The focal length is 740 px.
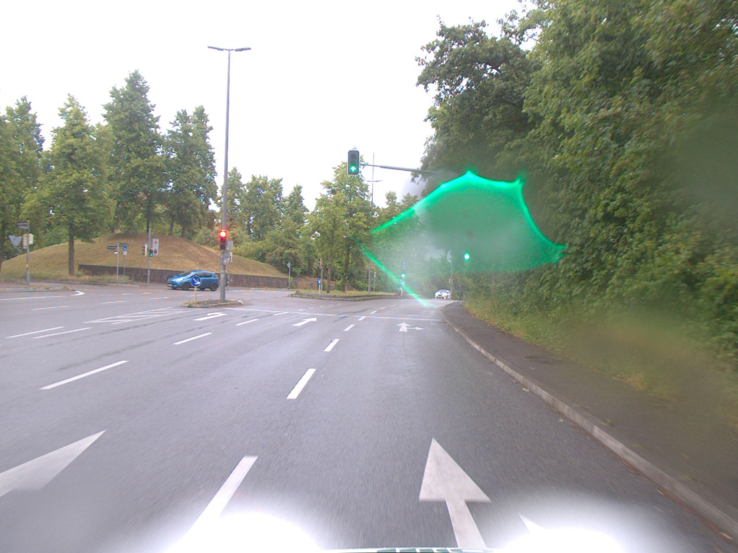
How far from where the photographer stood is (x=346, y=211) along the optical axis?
184 feet

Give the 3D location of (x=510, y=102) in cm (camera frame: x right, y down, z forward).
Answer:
(406, -475, 2121)

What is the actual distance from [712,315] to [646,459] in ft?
13.1

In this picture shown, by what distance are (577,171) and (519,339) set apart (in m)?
5.49

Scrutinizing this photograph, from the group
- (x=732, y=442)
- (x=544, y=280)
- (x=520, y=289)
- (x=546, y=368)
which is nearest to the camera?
(x=732, y=442)

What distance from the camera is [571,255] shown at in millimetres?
16329

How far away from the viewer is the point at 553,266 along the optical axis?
1893 centimetres

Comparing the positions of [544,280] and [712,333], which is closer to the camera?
[712,333]

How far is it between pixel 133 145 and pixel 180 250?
35.3ft

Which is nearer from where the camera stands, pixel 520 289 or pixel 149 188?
pixel 520 289

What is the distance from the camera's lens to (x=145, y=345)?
1488 cm

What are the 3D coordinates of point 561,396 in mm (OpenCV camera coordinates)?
(2391, 1423, 9172)

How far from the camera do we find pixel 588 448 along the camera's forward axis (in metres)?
6.87

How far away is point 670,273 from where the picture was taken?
9676 mm

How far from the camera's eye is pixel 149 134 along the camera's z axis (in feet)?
244

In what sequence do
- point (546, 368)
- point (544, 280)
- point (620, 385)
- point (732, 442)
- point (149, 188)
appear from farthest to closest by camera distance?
point (149, 188)
point (544, 280)
point (546, 368)
point (620, 385)
point (732, 442)

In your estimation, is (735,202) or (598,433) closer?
(598,433)

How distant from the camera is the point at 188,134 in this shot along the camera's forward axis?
250 ft

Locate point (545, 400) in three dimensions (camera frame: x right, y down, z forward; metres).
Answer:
(2.28, 1.53, 9.56)

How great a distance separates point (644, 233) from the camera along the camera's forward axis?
1202 cm

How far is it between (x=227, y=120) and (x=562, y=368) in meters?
25.5

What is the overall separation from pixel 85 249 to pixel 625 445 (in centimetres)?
7346

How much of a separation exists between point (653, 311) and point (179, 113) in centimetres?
7041
